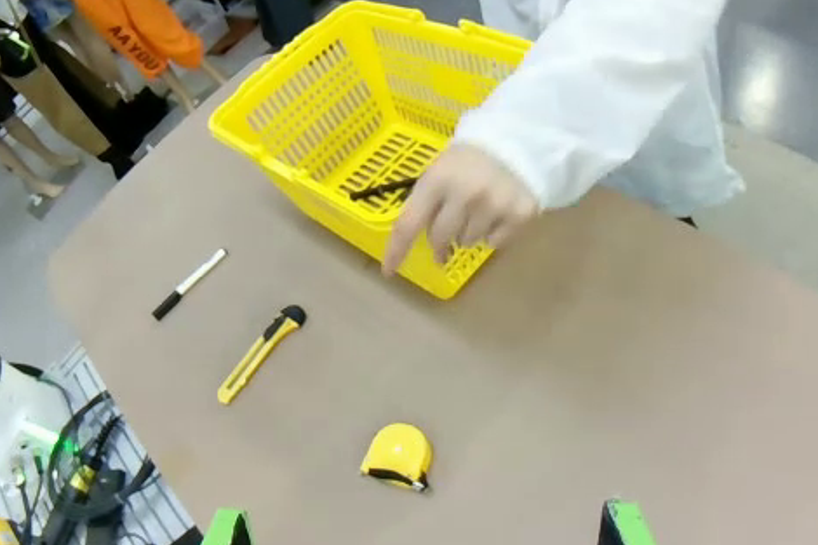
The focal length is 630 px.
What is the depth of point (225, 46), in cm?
302.6
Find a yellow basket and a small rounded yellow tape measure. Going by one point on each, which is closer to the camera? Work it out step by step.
Yellow basket: at (354, 108), depth ≈ 81.6 cm
Small rounded yellow tape measure: at (399, 453), depth ≈ 58.7 cm
Comparison: 58.7 < 81.6
Closer: small rounded yellow tape measure
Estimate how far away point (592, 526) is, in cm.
52.4
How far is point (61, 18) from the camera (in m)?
2.186
